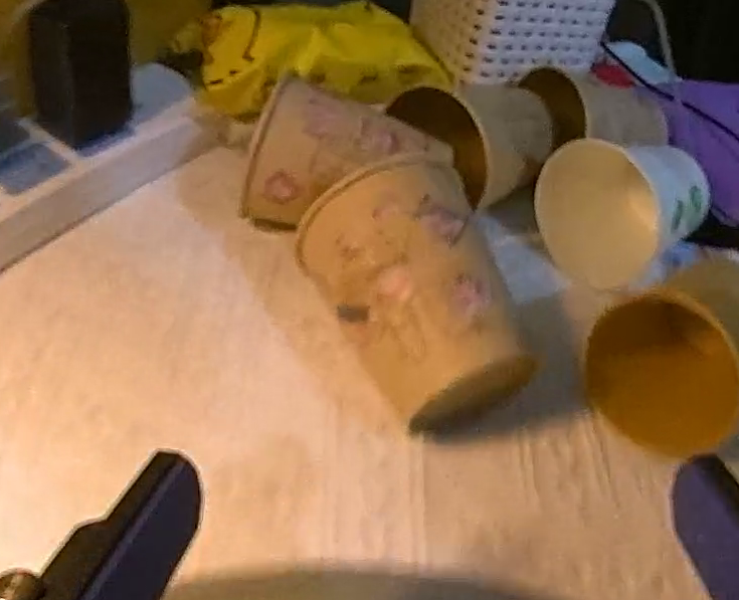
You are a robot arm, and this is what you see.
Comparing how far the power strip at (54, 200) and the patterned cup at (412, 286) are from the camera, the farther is the power strip.
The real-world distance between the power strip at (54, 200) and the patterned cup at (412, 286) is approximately 18 centimetres.
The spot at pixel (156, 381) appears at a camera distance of 22 centimetres.
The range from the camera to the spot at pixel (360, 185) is 22 centimetres.
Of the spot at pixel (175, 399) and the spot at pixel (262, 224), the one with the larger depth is the spot at pixel (262, 224).
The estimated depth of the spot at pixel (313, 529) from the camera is 19 centimetres.
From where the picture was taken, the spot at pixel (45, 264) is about 26 centimetres away.
